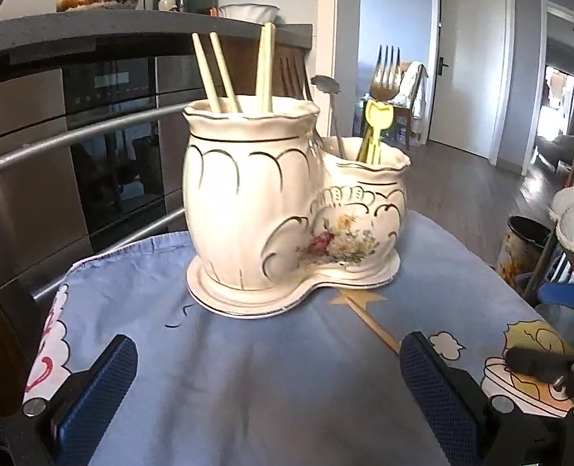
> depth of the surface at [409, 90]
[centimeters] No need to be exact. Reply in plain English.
The surface at [409, 90] sits 276 centimeters from the camera.
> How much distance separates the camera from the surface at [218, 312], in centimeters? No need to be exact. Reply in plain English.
From where the picture was taken, the surface at [218, 312] is about 22 centimeters away.
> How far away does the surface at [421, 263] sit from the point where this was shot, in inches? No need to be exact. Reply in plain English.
The surface at [421, 263] sits 13 inches from the camera.
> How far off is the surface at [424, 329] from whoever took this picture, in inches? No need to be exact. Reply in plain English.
Measured from the camera, the surface at [424, 329] is 9 inches away.
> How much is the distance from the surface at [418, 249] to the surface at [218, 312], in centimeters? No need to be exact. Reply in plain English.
A straight line from the surface at [418, 249] to the surface at [218, 312] would be 23 centimeters long.
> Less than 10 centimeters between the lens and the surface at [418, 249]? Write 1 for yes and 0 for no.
0
